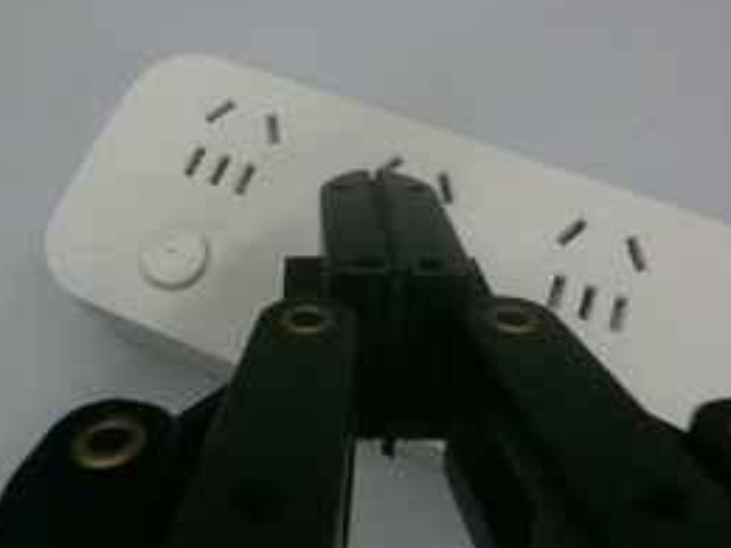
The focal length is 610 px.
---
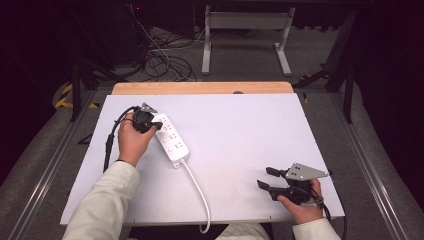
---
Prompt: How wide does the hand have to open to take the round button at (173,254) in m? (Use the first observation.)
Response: About 0.015 m

